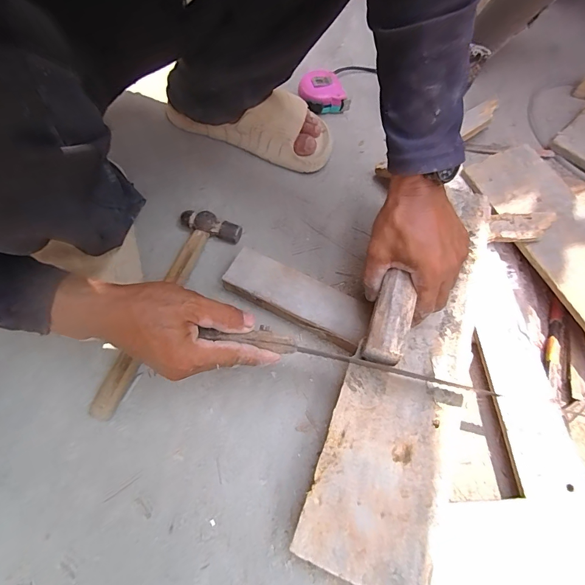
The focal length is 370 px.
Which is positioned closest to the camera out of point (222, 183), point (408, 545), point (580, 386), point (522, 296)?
point (408, 545)

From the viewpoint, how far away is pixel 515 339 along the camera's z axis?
0.46 meters

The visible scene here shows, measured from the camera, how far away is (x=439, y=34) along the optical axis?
0.27 meters

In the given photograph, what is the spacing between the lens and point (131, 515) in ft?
1.33

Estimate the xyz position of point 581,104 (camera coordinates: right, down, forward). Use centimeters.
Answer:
(54.6, -35.7, 66.2)

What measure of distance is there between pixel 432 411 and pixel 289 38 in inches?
18.47

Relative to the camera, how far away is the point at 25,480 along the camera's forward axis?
0.41m

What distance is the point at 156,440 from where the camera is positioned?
16.94 inches

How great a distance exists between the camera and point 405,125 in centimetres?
30.8

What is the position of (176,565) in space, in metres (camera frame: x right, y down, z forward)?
(-0.116, 0.273, 0.390)

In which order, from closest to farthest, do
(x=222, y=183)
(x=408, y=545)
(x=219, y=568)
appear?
(x=408, y=545)
(x=219, y=568)
(x=222, y=183)

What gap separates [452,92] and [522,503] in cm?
42.6

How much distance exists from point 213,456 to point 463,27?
47.3 centimetres

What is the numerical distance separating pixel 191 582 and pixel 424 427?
0.920ft

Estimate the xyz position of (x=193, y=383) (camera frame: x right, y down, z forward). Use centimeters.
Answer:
(-11.9, 10.8, 45.5)

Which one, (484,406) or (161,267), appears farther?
(161,267)

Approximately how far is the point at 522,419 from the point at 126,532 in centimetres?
44.6

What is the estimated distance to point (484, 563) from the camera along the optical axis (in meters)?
0.40

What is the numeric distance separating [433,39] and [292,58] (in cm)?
26.2

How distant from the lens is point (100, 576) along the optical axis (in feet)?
1.27

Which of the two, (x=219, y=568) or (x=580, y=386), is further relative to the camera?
(x=580, y=386)

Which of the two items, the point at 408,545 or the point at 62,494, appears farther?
the point at 62,494

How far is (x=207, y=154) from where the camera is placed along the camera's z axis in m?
0.61
